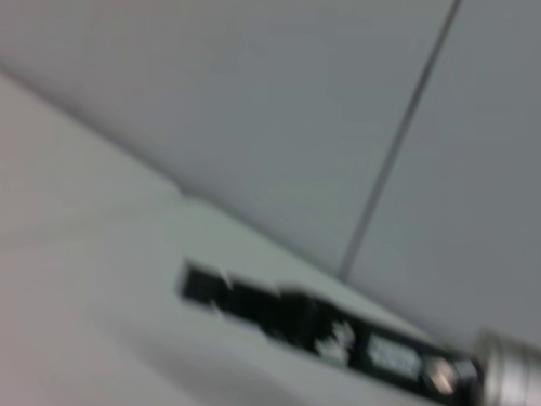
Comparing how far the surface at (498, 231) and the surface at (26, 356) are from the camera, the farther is the surface at (498, 231).
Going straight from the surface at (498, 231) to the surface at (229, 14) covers 338 mm.
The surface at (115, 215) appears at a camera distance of 583 mm.
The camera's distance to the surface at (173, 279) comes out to 527 mm.
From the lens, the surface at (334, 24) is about 632 mm away.
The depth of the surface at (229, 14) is 677 mm.
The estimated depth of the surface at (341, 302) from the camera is 603 mm.
